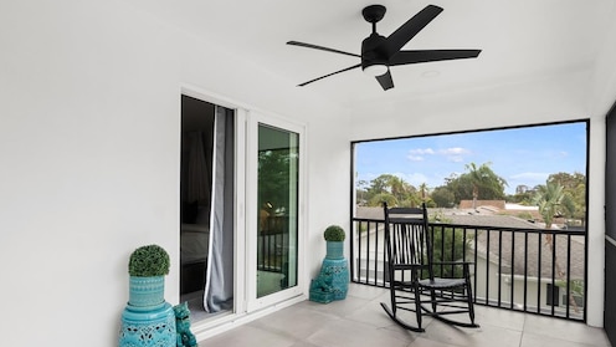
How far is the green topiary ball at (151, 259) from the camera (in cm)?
239.5
